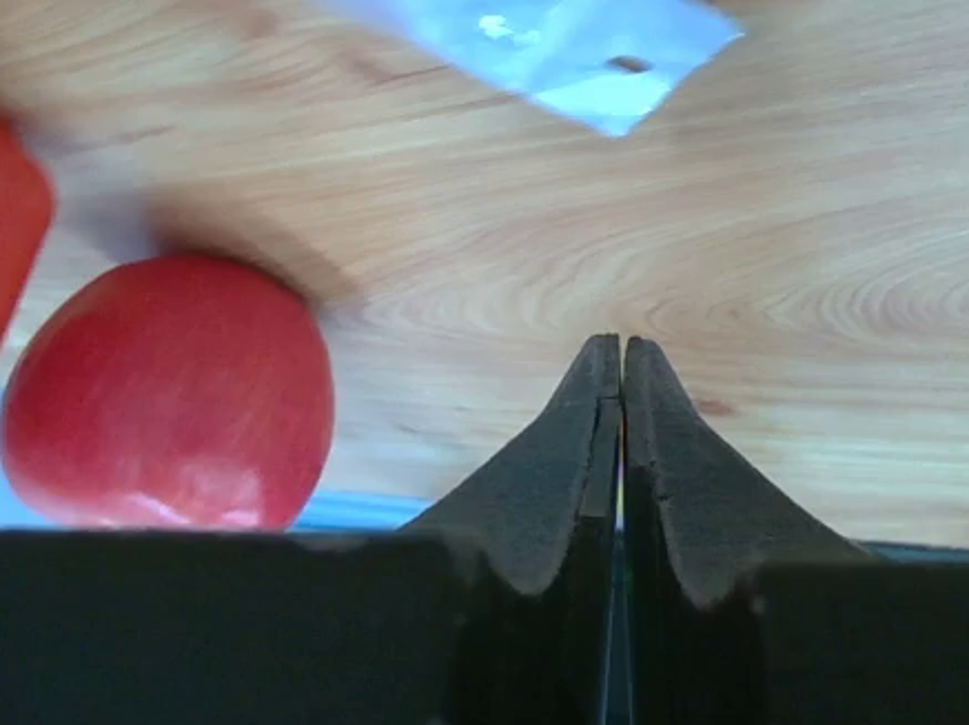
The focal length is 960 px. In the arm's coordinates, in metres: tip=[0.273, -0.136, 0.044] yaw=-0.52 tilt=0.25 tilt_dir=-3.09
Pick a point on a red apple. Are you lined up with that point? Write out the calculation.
Red apple: at (165, 431)
Spot straight below the gripper: (668, 159)
Error right in the picture ≈ -0.103 m
Error up in the picture ≈ -0.070 m
Picture right, in the arm's axes = (cos(yaw), sin(yaw)) = (cos(-0.52), sin(-0.52)) = (0.868, -0.497)
Picture up, in the arm's axes = (-sin(yaw), cos(yaw)) = (0.497, 0.868)
Move = error right * picture right + error up * picture up = -0.103 * (0.868, -0.497) + (-0.070) * (0.497, 0.868) = (-0.124, -0.010) m
Goal = tip + move = (0.273, -0.136) + (-0.124, -0.010) = (0.149, -0.146) m
Length of the move = sqrt((-0.124)^2 + (-0.010)^2) = 0.124 m
Lined up (within 0.02 m)? 0.124 >= 0.02, so no
